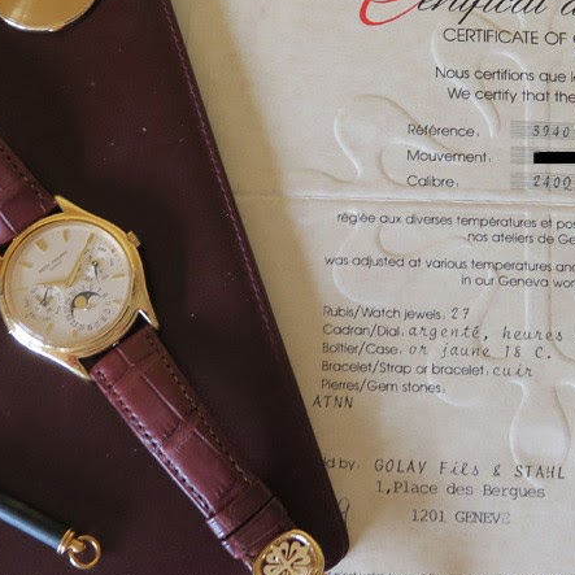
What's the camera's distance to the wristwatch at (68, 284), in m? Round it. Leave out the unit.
0.24
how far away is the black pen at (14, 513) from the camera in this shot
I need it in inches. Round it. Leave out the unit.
9
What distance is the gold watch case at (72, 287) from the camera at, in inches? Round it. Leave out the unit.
10
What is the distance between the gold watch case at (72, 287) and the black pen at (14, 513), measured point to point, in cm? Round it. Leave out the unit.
5
